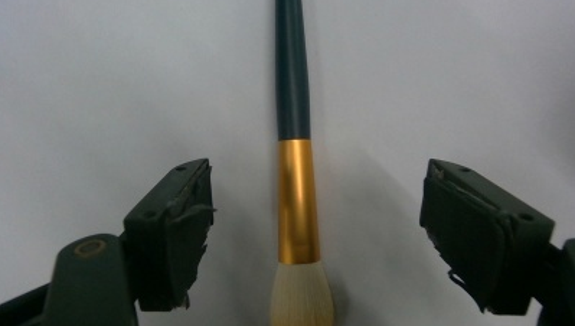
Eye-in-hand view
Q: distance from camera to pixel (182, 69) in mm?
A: 128
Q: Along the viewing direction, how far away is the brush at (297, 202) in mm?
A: 116
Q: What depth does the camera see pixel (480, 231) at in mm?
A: 68
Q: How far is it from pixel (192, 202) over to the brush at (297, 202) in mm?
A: 45
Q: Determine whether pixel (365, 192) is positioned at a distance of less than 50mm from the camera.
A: no
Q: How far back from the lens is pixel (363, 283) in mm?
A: 125
